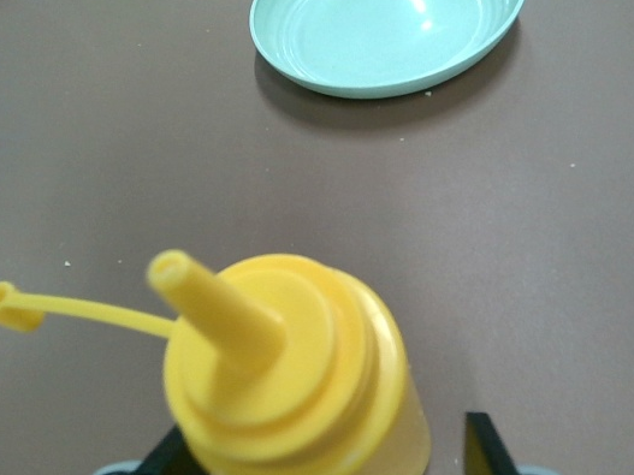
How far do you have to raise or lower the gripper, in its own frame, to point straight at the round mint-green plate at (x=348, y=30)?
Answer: Up 21 cm
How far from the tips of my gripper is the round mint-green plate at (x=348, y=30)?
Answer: Around 29 cm
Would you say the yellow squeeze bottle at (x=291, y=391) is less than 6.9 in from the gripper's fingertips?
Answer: Yes
